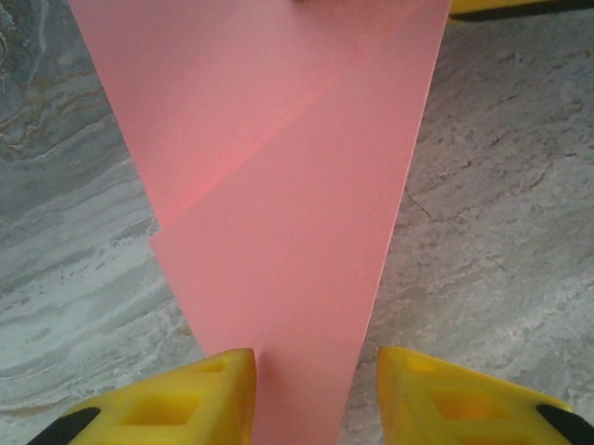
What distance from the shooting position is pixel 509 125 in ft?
0.370

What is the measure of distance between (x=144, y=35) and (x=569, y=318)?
156 millimetres

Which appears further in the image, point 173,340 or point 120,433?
point 173,340

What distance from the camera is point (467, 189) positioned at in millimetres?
113

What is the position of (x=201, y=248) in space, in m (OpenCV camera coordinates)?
(-0.029, 0.008, 0.120)

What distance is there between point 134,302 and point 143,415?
60mm

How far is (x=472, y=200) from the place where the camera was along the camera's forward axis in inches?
4.44

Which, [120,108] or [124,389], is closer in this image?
[124,389]

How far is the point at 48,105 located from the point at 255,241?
0.084 m

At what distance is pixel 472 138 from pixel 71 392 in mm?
147

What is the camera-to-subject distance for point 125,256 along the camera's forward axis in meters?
0.124

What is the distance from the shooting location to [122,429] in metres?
0.059

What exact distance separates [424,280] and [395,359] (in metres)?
0.039

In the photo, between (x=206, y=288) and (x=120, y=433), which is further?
(x=206, y=288)

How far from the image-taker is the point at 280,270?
11.1 centimetres

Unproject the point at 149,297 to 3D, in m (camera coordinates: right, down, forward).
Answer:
(-0.046, 0.023, 0.122)

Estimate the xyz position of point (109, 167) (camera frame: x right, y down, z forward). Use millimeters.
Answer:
(-60, -18, 126)

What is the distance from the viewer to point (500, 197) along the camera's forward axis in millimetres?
112

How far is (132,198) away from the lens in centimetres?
12.4

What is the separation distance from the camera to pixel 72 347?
0.124 metres

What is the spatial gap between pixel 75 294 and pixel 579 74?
169 millimetres
